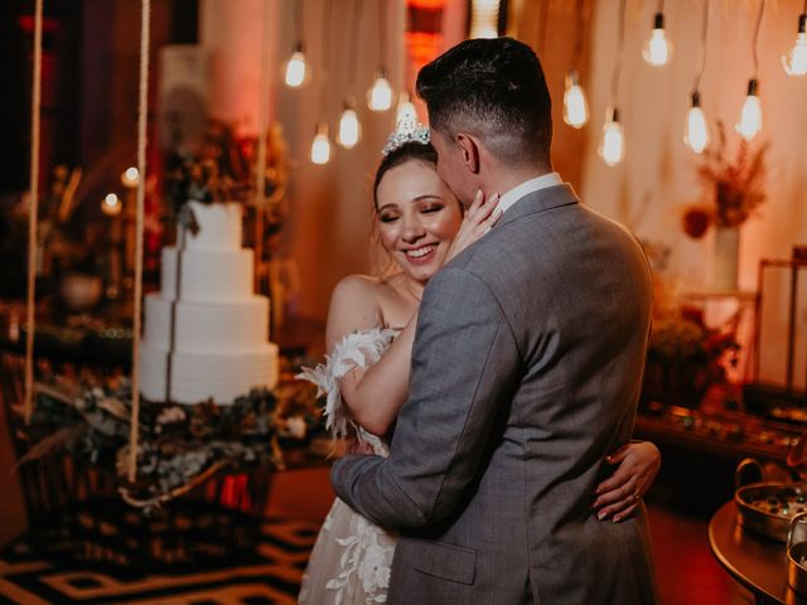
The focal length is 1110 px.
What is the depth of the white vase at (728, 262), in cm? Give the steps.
Opposite edges: (727, 227), (724, 291)
True size ≈ 33.5 cm
Size in pixels = √((727 - 724)² + (291 - 227)²) = 64 px
Depth = focal length × true size / size in pixels = 1110 × 33.5 / 64 = 581.0 cm
